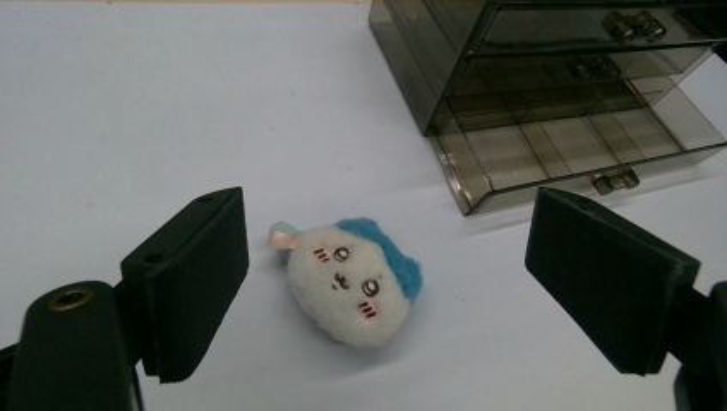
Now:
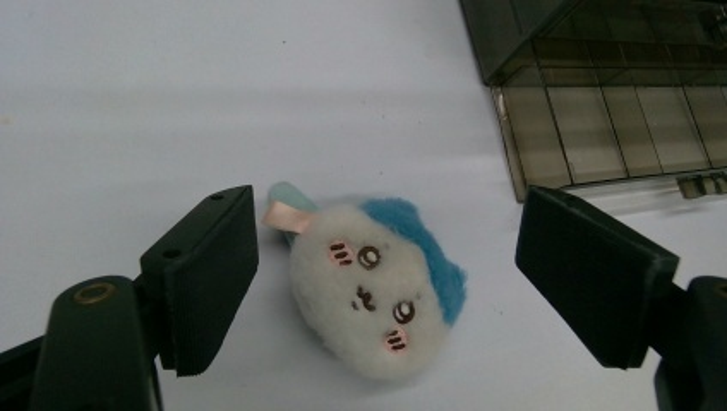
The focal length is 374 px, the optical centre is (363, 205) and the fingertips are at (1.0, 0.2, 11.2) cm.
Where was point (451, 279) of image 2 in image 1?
[406, 266]
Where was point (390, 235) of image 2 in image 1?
[354, 238]
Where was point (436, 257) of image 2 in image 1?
[392, 251]
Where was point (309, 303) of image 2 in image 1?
[302, 292]
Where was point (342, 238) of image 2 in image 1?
[321, 245]
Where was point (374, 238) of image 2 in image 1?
[343, 241]
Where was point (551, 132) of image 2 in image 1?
[477, 163]
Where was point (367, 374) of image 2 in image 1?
[350, 339]
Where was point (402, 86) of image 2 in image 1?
[361, 146]
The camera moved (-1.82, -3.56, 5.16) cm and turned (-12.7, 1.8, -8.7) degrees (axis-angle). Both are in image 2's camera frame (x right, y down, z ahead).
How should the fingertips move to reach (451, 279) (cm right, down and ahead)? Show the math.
Match in image 1: (406, 266)
Lens distortion: small
Without the rotation = (406, 266) rotated by (12.7, -1.8, 8.7) degrees = (390, 188)
Parallax in y = 188 - 279 = -91 px
Pixels from centre = 188 - 205 = -17 px
Depth = (focal length · move down - pixels from centre · move ahead) / parallax = (374 · (-3.56) - (-17) · 5.16) / (-91) = (-1331.44 - (-87.72)) / (-91) = -1243.72 / (-91) = 13.7 cm
Right of the camera = (x - centre x) · depth / focal length = (451 - 363) · 13.7 / 374 = 3.2 cm
Down from the camera = (y - centre y) · depth / focal length = (279 - 205) · 13.7 / 374 = 2.7 cm
From the fingertips = (right, down, depth) - fingertips = (3.2, 2.7, 13.7) - (1.0, 0.2, 11.2) = (2.2, 2.5, 2.5) cm
If I closed now, would that point be between the fingertips? no
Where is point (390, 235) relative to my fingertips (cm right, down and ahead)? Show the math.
Match in image 1: (354, 238)
Lens distortion: small
Without the rotation = (354, 238) rotated by (12.7, -1.8, 8.7) degrees = (344, 152)
Parallax in y = 152 - 235 = -83 px
Pixels from centre = 152 - 205 = -53 px
Depth = (focal length · move down - pixels from centre · move ahead) / parallax = (374 · (-3.56) - (-53) · 5.16) / (-83) = (-1331.44 - (-273.48)) / (-83) = -1057.96 / (-83) = 12.7 cm
Right of the camera = (x - centre x) · depth / focal length = (390 - 363) · 12.7 / 374 = 0.9 cm
Down from the camera = (y - centre y) · depth / focal length = (235 - 205) · 12.7 / 374 = 1.0 cm
From the fingertips = (right, down, depth) - fingertips = (0.9, 1.0, 12.7) - (1.0, 0.2, 11.2) = (-0.1, 0.8, 1.5) cm
If I closed now, would that point be between the fingertips? maybe
